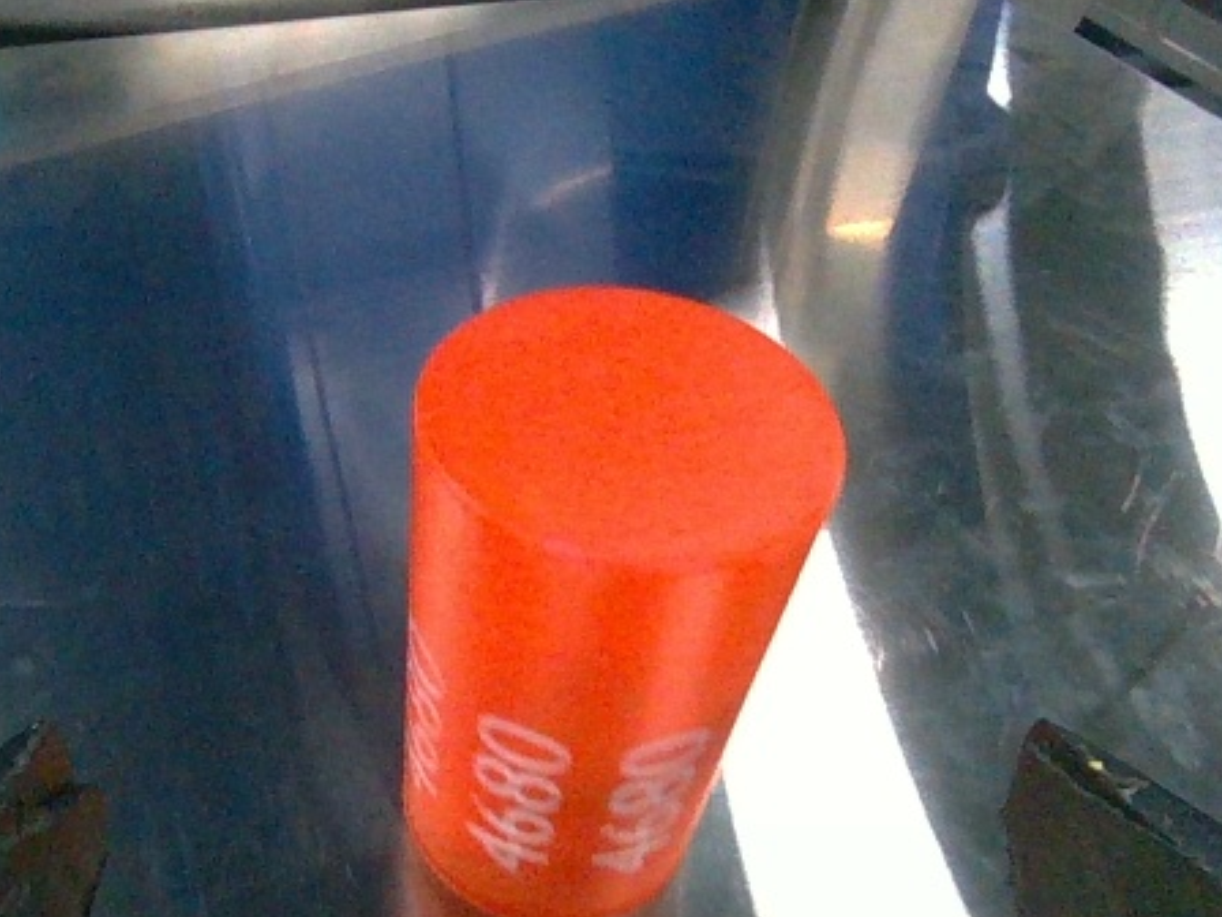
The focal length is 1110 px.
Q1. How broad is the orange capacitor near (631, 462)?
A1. 0.042 m

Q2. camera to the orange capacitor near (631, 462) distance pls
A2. 0.114 m

